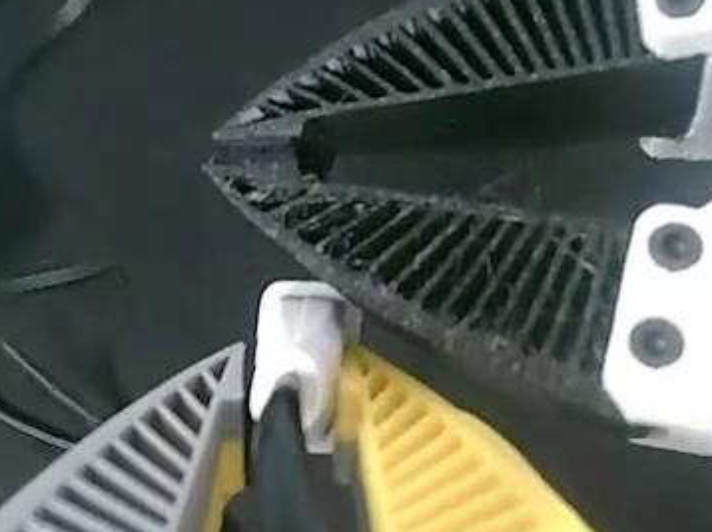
Find the depth of pixel (266, 423).
A. 65 mm B. 120 mm C. 220 mm
Answer:
B. 120 mm
Which is more close to camera, pixel (42, 321) or pixel (619, 250)?
A. pixel (42, 321) B. pixel (619, 250)
Answer:
B. pixel (619, 250)
Does the gap between the lens and pixel (423, 531) exceed 140 mm?
A. Yes B. No
Answer:
B. No
What distance is pixel (579, 28) from the camera at?
A. 124 mm B. 223 mm
Answer:
A. 124 mm
Measure how much further back pixel (84, 256) is relative to pixel (290, 222).
A. 212 mm B. 84 mm C. 134 mm D. 53 mm
Answer:
A. 212 mm
